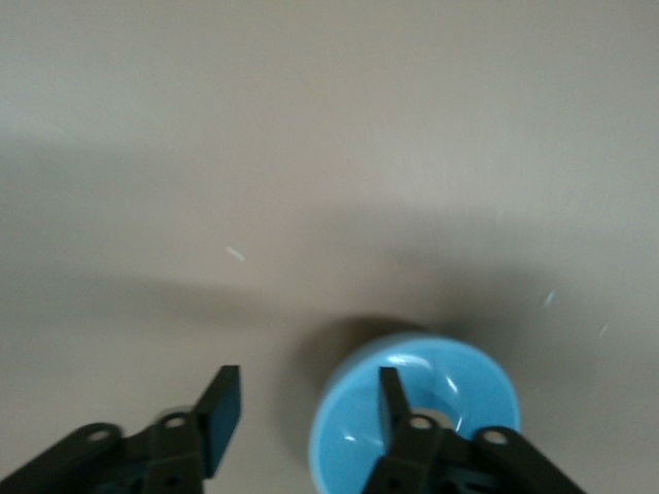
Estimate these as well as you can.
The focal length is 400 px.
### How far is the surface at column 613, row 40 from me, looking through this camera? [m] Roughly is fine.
0.26 metres

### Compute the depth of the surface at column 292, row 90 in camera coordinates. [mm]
238 millimetres

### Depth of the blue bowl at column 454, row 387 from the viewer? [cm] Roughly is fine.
26 centimetres

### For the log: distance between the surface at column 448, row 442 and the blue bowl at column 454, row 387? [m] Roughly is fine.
0.16 metres

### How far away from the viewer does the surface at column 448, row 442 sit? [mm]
112 millimetres

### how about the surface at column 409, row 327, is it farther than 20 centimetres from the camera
yes

